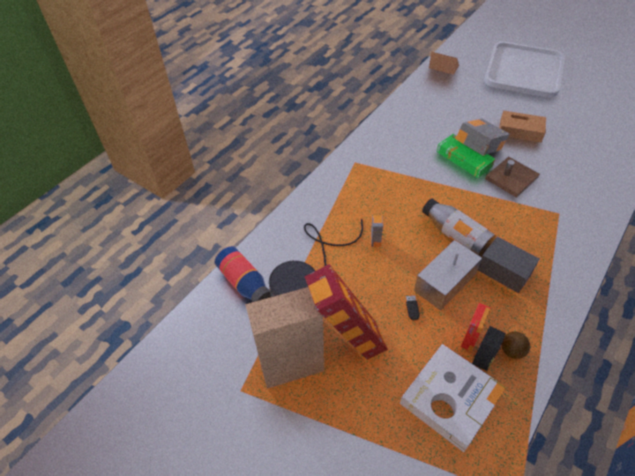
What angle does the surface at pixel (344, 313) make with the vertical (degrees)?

0

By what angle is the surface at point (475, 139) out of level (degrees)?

69

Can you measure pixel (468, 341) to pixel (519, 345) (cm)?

7

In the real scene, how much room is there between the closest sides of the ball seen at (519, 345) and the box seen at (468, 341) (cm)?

3

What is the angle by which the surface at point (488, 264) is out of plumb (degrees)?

1

